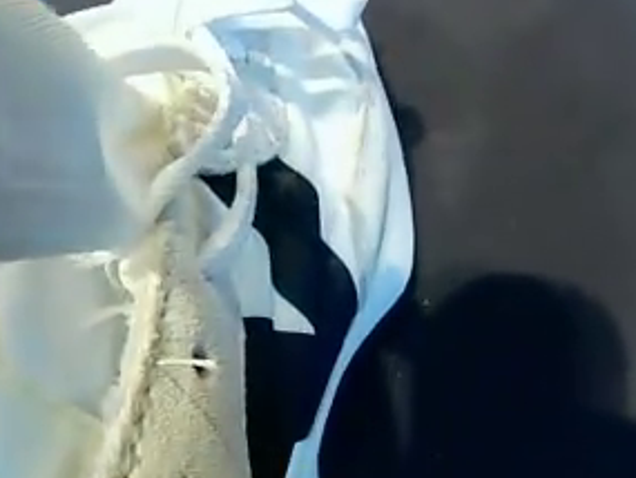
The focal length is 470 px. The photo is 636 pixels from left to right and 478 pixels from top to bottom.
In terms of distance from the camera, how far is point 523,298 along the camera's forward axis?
0.141 m

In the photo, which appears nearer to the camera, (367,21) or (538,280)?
(538,280)

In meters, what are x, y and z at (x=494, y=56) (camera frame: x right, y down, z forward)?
(0.069, -0.072, 0.165)

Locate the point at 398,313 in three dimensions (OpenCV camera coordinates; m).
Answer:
(0.026, 0.024, 0.150)

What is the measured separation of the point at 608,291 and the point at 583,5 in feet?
0.397

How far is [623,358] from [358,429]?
93 mm

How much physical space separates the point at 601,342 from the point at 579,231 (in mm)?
37

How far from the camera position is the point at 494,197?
152 mm

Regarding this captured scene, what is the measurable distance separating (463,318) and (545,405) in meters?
0.040

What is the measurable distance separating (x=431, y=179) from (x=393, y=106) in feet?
0.107

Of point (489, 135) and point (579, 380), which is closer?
point (579, 380)

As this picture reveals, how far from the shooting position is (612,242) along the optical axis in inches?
5.41

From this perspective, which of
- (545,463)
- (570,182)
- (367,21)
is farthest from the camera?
(367,21)

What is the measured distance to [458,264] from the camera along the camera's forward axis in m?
0.149

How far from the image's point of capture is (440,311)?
0.482 ft

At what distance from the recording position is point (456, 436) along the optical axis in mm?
135

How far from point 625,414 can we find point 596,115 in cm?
10.4

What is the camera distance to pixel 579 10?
0.160m

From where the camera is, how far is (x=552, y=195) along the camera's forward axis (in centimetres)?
14.7

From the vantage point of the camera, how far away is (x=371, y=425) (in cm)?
14.3

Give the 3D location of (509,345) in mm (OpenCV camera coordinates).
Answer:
(62, 31, 139)

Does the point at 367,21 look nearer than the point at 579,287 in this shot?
No

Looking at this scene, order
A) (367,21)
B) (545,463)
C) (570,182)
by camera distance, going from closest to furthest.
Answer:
(545,463) → (570,182) → (367,21)
